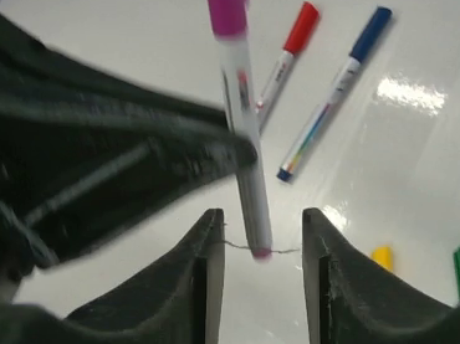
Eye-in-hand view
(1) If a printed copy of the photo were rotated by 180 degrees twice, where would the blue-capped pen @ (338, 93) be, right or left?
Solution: right
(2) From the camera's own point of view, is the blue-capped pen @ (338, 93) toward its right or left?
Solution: right
